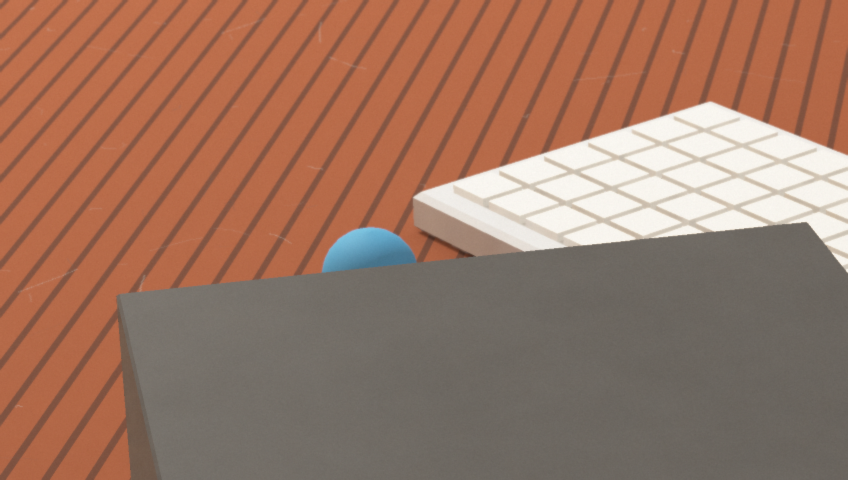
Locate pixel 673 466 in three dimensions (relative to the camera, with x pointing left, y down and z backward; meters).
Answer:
(-0.053, 0.049, -0.641)

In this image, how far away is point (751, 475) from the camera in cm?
63.6

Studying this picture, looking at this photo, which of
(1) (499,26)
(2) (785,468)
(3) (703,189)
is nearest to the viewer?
(2) (785,468)

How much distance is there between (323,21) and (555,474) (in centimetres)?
56.4

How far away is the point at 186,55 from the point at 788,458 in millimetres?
549

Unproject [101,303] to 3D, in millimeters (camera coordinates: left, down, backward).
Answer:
(101, 20, -940)

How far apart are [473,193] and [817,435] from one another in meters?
0.33

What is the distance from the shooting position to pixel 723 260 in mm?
741

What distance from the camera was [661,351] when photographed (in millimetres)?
694

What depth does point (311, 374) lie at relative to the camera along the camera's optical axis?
2.261 feet

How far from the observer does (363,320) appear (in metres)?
0.72

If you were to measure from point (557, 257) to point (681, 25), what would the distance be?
432 millimetres

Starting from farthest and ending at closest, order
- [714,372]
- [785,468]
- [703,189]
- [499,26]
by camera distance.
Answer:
[499,26]
[703,189]
[714,372]
[785,468]

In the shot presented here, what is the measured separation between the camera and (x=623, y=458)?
64.6cm

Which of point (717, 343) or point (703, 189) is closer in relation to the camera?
point (717, 343)

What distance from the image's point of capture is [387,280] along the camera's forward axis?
73.7cm

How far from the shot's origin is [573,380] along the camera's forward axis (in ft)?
2.24

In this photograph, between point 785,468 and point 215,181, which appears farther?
point 215,181

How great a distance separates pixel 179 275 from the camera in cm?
95.8

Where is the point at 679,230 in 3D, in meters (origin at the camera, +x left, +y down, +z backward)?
(-0.080, -0.003, -0.935)

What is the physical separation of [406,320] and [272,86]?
0.41 m

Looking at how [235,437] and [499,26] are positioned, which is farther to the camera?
[499,26]

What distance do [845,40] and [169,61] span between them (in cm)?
25.8
